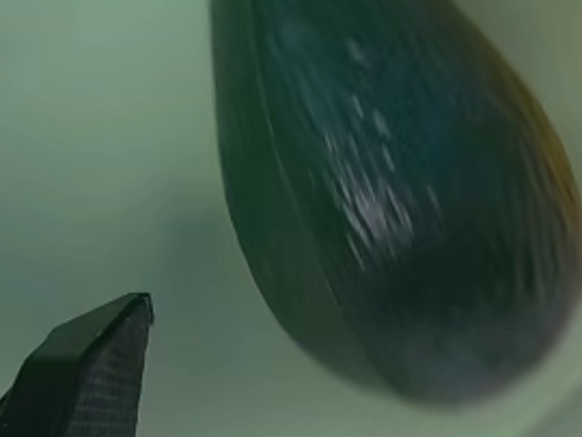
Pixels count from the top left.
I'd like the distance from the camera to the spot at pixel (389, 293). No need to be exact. 0.14 m
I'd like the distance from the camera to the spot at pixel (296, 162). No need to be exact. 0.14 m
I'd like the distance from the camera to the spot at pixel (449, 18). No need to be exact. 0.15 m
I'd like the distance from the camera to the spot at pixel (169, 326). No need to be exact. 0.17 m
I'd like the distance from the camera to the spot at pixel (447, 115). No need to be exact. 0.14 m
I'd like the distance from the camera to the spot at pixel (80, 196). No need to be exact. 0.16 m
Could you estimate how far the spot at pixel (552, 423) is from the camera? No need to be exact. 0.20 m
